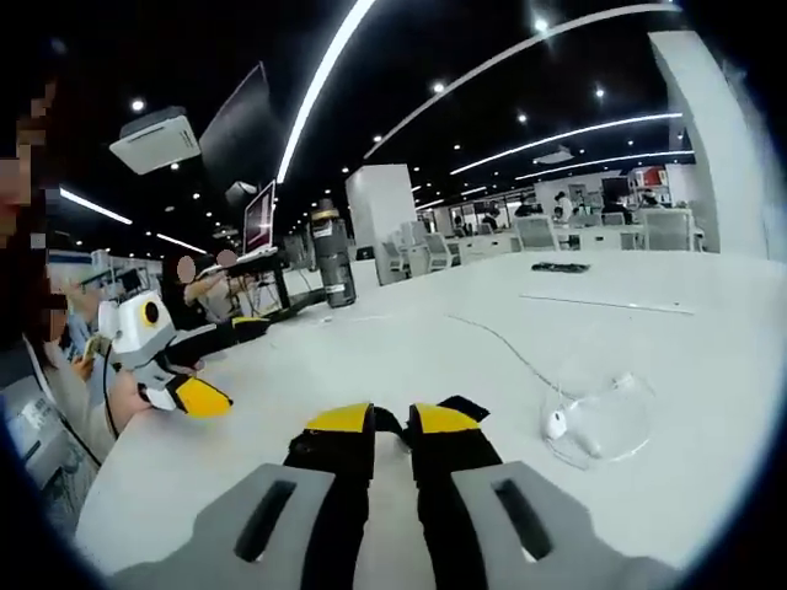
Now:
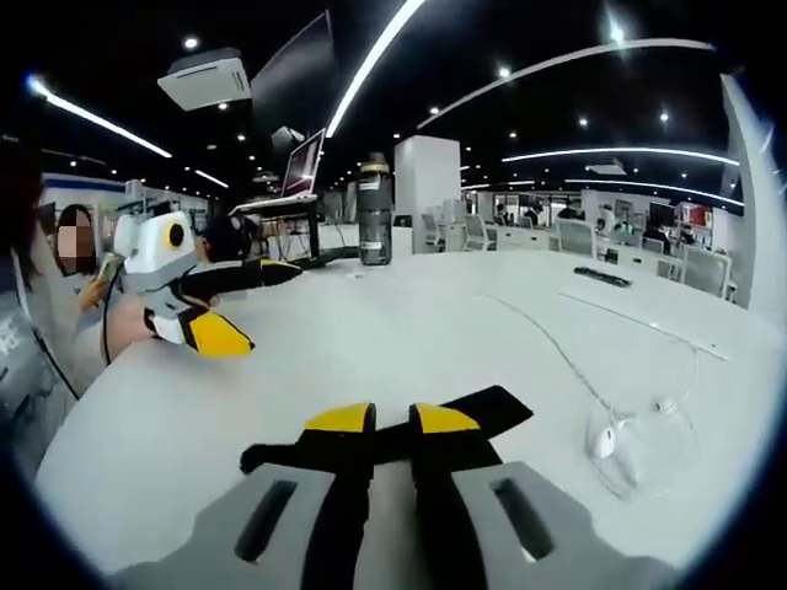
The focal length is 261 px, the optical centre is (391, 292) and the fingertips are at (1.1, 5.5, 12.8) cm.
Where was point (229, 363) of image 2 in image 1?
[215, 421]
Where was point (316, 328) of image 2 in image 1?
[296, 375]
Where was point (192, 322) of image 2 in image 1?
[178, 389]
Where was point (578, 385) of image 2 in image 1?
[532, 378]
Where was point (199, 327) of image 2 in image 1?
[185, 393]
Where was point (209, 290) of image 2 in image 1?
[192, 356]
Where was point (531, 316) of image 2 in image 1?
[488, 326]
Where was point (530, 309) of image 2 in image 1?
[487, 319]
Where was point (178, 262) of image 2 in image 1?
[159, 336]
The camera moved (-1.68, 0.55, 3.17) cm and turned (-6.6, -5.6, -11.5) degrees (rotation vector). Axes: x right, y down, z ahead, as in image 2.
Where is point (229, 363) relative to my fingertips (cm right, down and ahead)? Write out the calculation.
Same point in image 1: (215, 421)
Lens distortion: too large to triangulate
Depth by eye ≈ 17.3 cm
Right of the camera ≈ -12.9 cm
Down from the camera ≈ 5.7 cm
Offset = (right, down, depth) - fingertips = (-12.9, 5.7, 17.3) - (1.1, 5.5, 12.8) = (-14.0, 0.2, 4.5) cm
Would closing now pinch that exact spot? no
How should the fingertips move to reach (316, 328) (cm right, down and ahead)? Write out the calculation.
Same point in image 1: (296, 375)
Lens distortion: small
Without the rotation = (296, 375) rotated by (6.6, 5.6, 11.5) degrees = (315, 324)
Shift in y = 324 - 328 = -4 px, too small to triangulate
Depth by eye ≈ 24.5 cm
Right of the camera ≈ -7.3 cm
Down from the camera ≈ 3.6 cm
Offset = (right, down, depth) - fingertips = (-7.3, 3.6, 24.5) - (1.1, 5.5, 12.8) = (-8.4, -1.9, 11.7) cm
Would closing now pinch that exact spot? no
